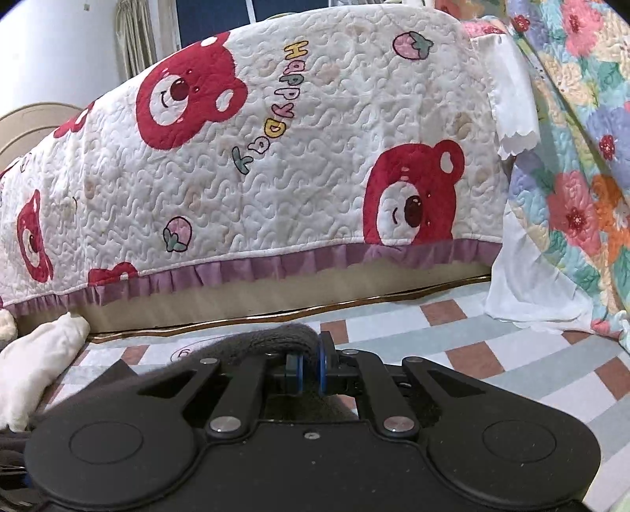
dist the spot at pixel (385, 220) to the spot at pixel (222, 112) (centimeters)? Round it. Roughly 33 centimeters
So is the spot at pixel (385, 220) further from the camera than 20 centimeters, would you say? Yes
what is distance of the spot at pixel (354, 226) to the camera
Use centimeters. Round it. Roughly 50 centimeters
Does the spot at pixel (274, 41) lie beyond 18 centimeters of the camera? Yes
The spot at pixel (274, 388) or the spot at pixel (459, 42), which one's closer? The spot at pixel (274, 388)
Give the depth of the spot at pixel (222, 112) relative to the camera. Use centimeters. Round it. Roughly 44 centimeters
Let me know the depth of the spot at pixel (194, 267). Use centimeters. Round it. Roughly 55 centimeters
